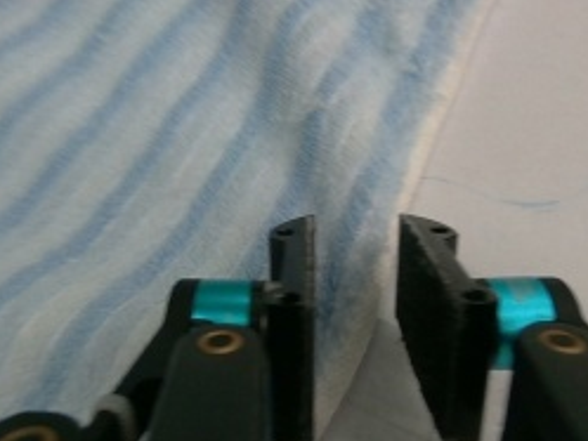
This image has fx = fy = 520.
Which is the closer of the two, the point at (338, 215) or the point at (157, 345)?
The point at (157, 345)
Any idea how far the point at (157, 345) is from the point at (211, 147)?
0.075 m
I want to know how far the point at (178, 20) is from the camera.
0.165 m
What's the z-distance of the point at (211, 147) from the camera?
0.139 m
